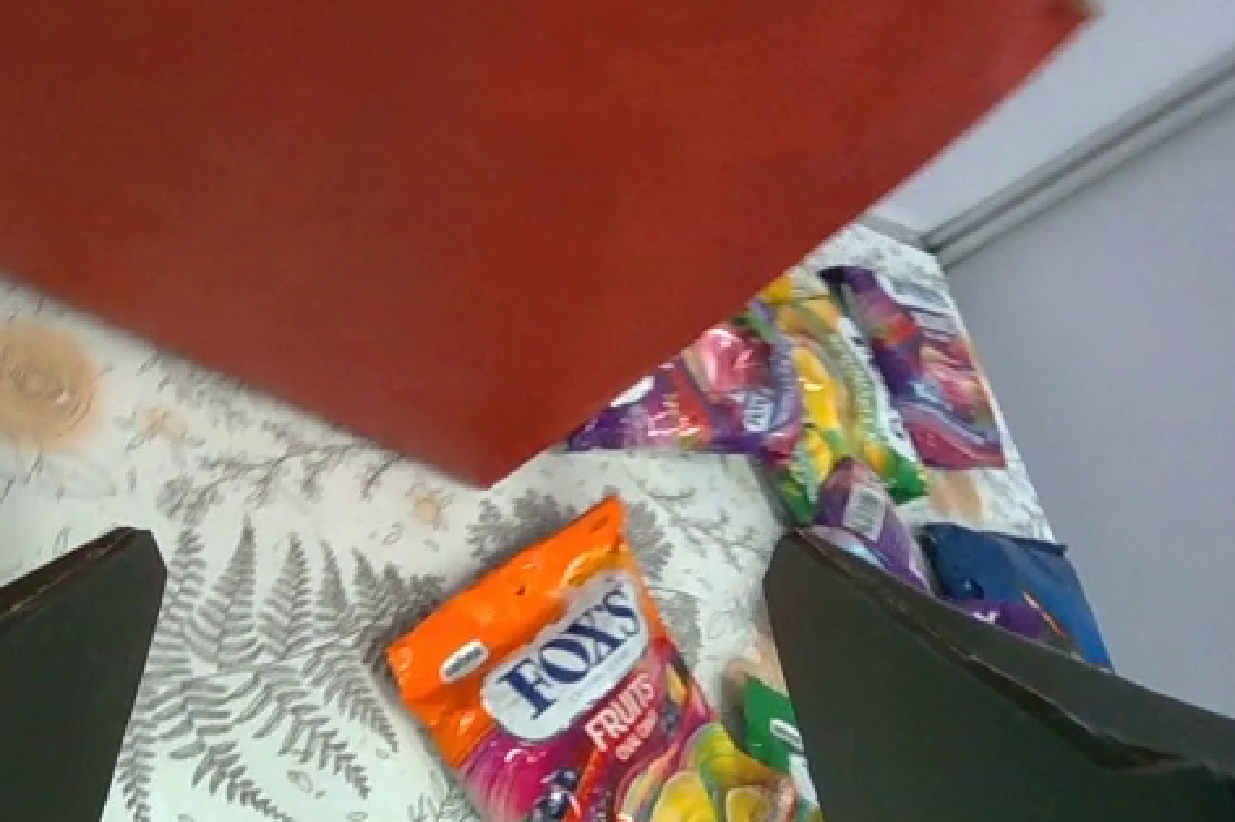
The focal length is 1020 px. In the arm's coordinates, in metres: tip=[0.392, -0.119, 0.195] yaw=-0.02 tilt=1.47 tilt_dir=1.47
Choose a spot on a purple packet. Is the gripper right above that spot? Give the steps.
Purple packet: at (860, 517)
Going straight down, the gripper lands at: (43, 787)
Gap right in the image ≈ 0.371 m
Gap up in the image ≈ 0.183 m
Image right, in the arm's axes = (cos(yaw), sin(yaw)) = (cos(-0.02), sin(-0.02)) = (1.000, -0.020)
Image up, in the arm's axes = (-sin(yaw), cos(yaw)) = (0.020, 1.000)
Move = gap right × image right + gap up × image up = 0.371 × (1.000, -0.020) + 0.183 × (0.020, 1.000) = (0.375, 0.176) m
Goal = tip + move = (0.392, -0.119) + (0.375, 0.176) = (0.767, 0.057) m
Length of the move = √(0.375² + 0.176²) = 0.414 m
Lined up (within 0.02 m)? 0.414 ≥ 0.02, so no
